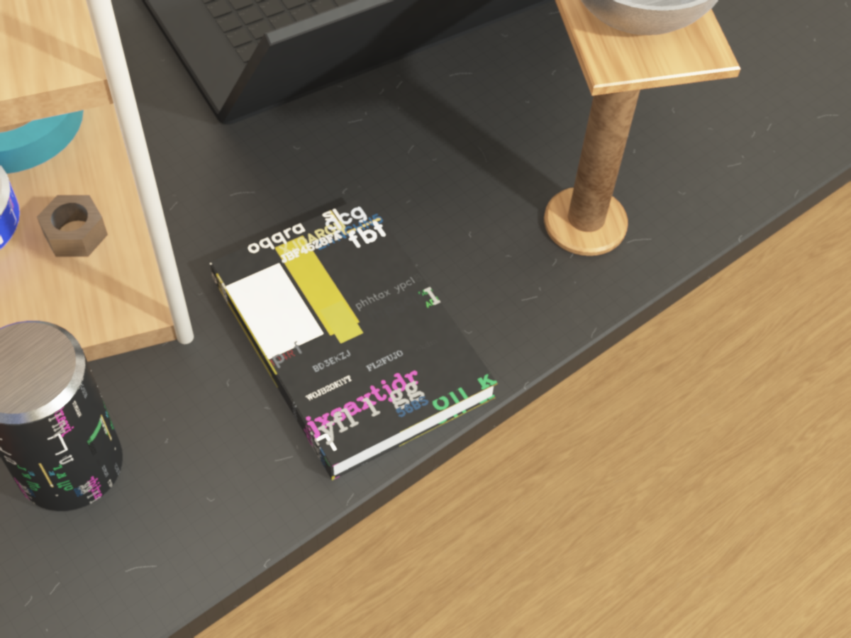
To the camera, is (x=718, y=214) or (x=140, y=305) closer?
(x=140, y=305)

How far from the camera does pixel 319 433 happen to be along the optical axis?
2.413 ft

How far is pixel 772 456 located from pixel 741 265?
1.155ft

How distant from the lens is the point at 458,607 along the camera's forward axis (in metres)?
1.609

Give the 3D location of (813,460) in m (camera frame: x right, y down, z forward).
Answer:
(0.580, 0.212, 1.751)

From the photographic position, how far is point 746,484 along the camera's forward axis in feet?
5.662

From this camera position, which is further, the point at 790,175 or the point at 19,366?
the point at 790,175

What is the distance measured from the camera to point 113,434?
0.711 meters

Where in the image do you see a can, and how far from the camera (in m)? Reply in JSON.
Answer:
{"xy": [54, 419], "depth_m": 0.631}

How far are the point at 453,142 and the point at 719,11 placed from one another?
10.77 inches

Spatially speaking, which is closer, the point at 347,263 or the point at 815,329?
the point at 347,263

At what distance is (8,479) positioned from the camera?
73.2 cm

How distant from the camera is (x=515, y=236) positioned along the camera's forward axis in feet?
2.790

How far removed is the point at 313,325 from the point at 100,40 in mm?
270

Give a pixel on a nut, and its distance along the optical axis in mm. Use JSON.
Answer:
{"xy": [69, 213], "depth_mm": 815}

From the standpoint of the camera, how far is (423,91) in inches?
36.46

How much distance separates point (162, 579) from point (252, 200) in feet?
0.961

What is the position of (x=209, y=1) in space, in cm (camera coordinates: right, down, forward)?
(-17.6, -25.9, 95.6)

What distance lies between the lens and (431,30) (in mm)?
885
